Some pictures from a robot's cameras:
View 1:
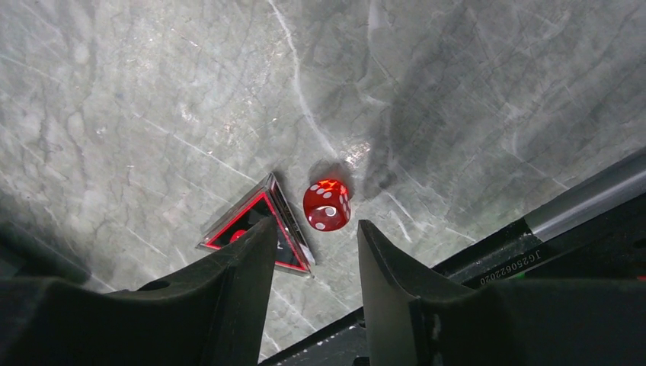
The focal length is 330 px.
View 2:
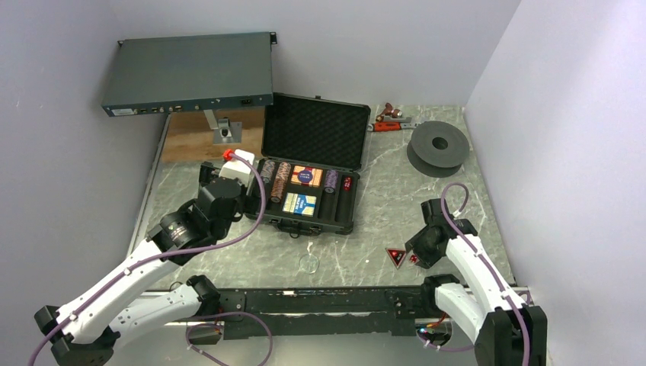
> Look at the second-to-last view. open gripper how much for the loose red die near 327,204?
2.0 cm
